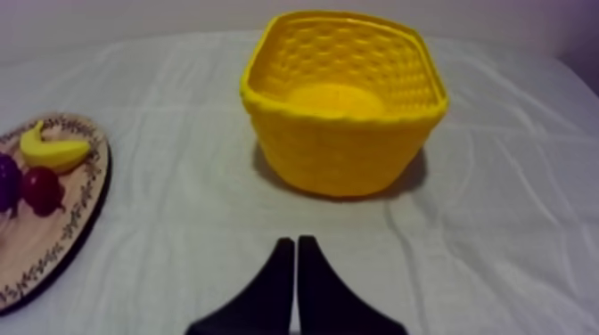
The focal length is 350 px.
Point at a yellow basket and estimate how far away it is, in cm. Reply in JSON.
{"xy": [343, 134], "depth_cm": 26.2}
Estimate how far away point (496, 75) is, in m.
0.526
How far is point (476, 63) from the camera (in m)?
0.546
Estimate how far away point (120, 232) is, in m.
0.297
